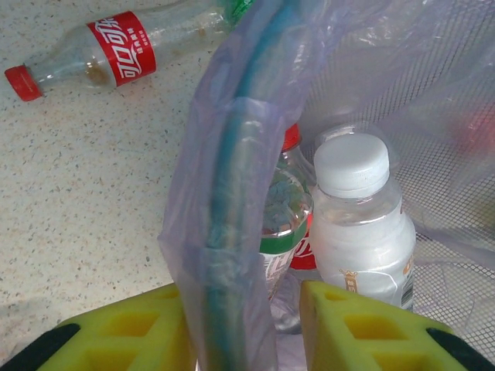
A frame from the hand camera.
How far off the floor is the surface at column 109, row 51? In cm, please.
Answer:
5.9cm
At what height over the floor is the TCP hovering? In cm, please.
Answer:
24.7cm
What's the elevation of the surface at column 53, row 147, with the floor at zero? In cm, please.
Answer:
0.0cm
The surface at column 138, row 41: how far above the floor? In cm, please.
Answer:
5.9cm
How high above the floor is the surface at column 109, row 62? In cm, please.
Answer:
5.3cm
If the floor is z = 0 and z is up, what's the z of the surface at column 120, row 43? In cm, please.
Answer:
6.1cm
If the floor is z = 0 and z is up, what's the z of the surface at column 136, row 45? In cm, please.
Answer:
5.8cm
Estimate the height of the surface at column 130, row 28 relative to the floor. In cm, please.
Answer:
6.2cm
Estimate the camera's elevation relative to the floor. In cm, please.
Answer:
33.9cm
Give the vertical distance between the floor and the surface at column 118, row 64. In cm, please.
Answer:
5.1cm
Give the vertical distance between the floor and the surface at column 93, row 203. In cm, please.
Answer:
0.0cm
